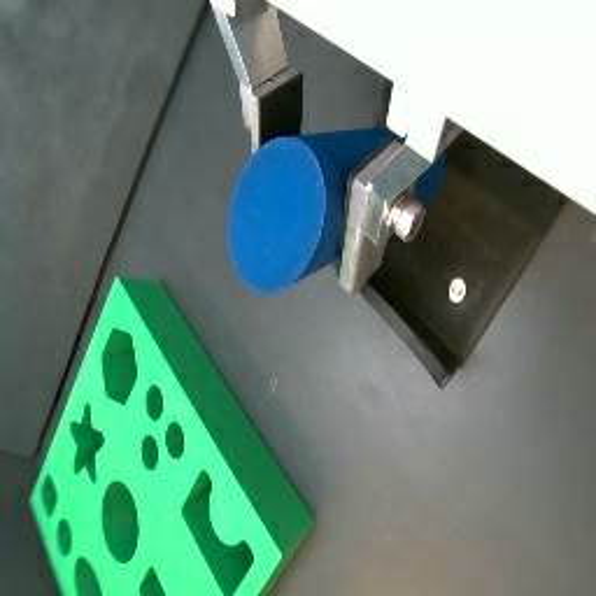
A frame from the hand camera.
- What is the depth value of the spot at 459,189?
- ~9.0 in
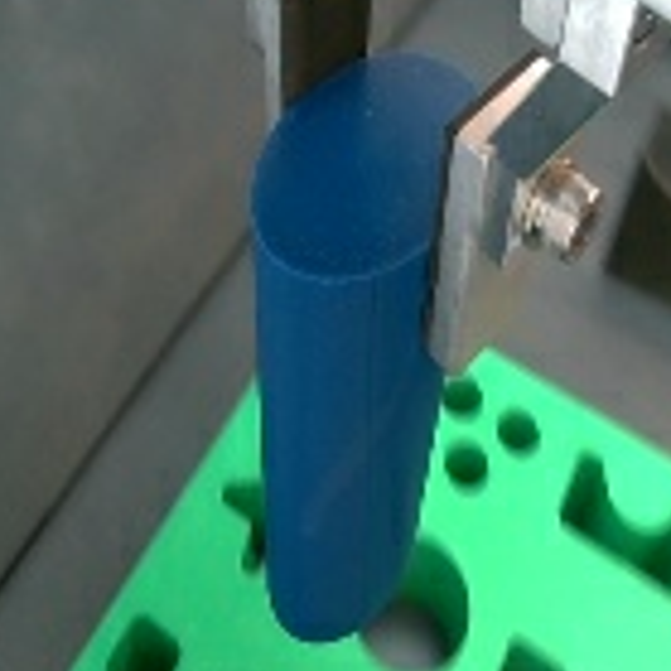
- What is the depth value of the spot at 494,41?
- ~24.7 in
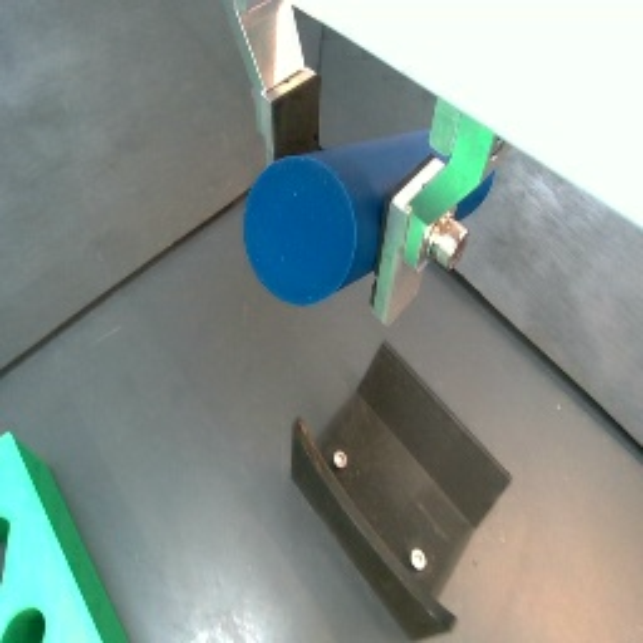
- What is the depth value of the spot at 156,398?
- ~12.8 in
